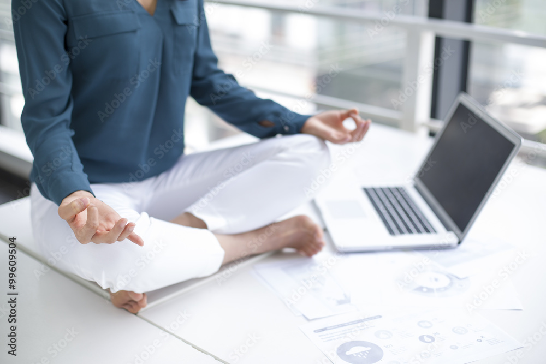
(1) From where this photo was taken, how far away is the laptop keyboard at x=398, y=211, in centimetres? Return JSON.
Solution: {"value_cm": 144.3}
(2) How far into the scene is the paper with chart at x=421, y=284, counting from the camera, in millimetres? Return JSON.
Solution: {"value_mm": 1246}
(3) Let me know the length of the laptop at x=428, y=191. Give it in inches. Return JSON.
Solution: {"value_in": 15.0}
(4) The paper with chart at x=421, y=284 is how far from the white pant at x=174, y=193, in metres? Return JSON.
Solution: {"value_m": 0.459}
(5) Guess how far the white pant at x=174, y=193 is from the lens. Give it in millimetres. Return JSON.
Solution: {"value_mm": 1395}
